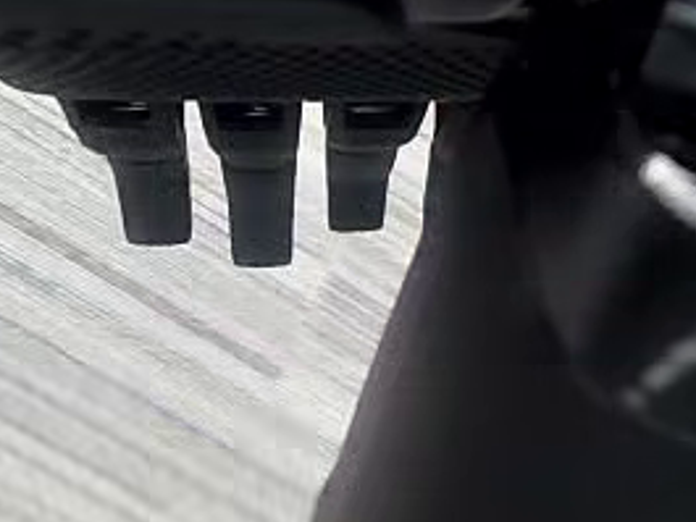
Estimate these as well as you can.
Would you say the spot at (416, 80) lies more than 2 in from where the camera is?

Yes.

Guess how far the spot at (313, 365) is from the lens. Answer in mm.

419 mm.

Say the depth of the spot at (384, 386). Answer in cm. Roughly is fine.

8 cm.

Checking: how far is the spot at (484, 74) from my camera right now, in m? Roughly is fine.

0.08 m.

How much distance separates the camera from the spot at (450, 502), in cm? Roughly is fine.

7 cm.

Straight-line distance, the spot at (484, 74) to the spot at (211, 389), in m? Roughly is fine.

0.33 m.

